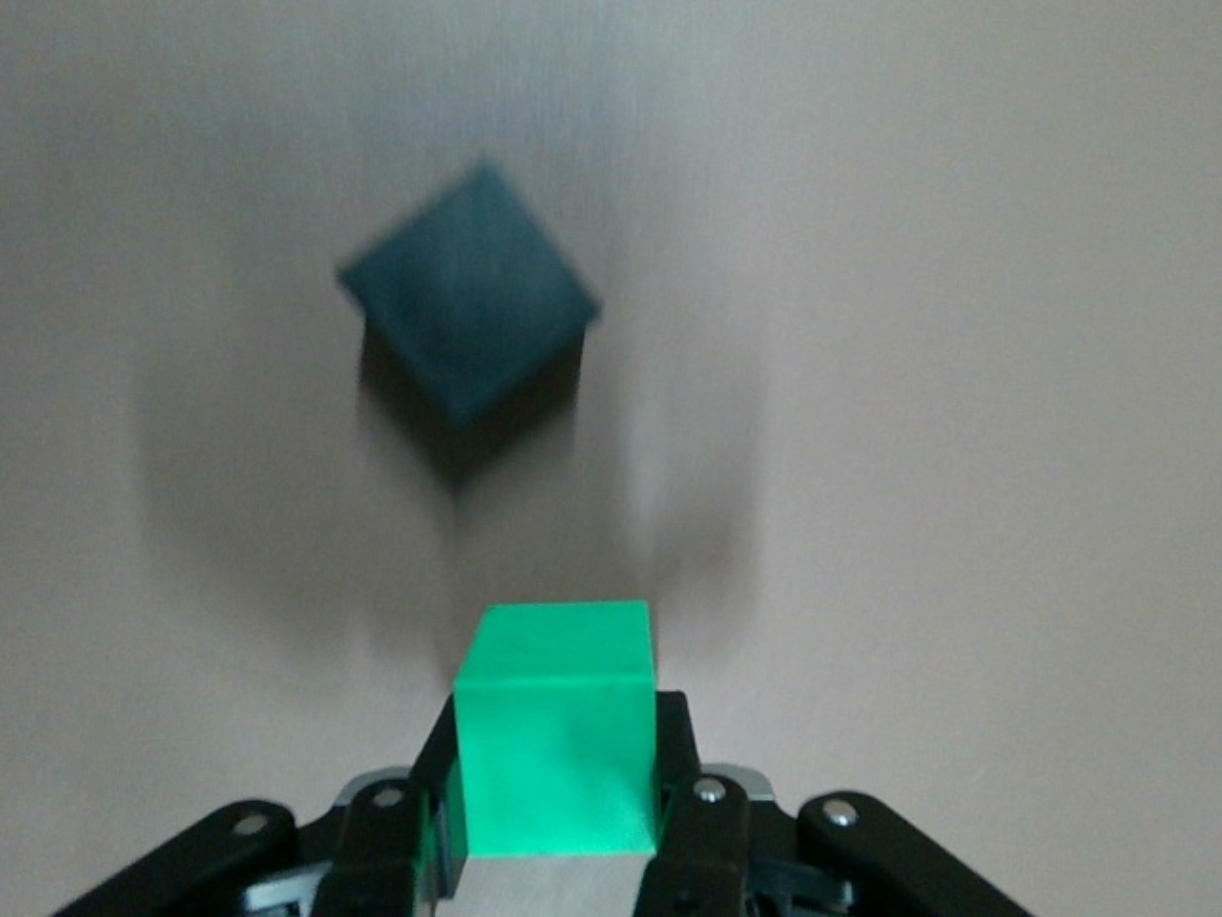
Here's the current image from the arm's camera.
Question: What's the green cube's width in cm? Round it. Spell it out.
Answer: Three centimetres.

